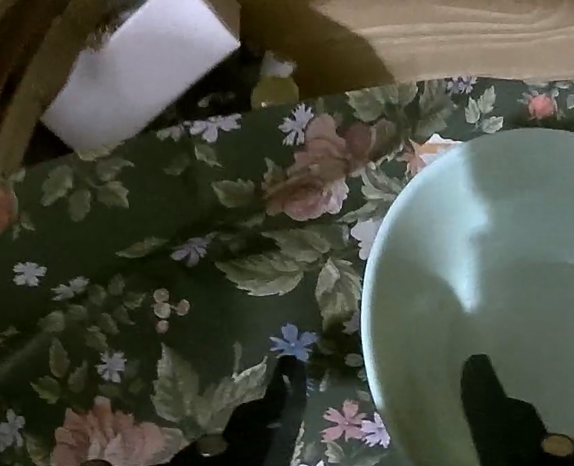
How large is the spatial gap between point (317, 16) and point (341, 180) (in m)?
0.09

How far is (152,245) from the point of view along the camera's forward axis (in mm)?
138

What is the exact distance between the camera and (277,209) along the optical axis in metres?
0.18

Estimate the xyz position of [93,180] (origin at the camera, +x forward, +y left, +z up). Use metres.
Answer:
(0.111, 0.057, 0.015)

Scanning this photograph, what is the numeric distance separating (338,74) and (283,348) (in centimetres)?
14.9

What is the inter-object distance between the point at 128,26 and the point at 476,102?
181 millimetres

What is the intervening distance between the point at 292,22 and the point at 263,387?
0.545 feet

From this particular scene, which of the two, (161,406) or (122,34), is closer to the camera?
(122,34)

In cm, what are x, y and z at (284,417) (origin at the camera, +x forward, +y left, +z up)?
(8.8, 0.2, -4.1)

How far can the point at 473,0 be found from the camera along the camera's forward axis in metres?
0.18

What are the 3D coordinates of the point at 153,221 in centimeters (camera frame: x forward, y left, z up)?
(13.0, 4.3, 0.4)

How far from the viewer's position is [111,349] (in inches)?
6.33

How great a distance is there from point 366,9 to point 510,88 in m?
0.10

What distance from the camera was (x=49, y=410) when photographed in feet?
0.49

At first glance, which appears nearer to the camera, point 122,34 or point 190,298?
point 122,34

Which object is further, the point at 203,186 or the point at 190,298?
the point at 190,298

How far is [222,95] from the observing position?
0.14m

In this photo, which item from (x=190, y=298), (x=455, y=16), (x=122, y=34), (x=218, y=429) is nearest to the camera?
(x=122, y=34)

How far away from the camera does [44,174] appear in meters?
0.10

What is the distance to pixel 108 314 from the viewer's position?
0.550 feet

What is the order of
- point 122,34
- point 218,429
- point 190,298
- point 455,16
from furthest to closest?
point 455,16 > point 190,298 > point 218,429 > point 122,34

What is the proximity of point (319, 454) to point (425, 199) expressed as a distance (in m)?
0.09

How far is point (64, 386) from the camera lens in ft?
0.51
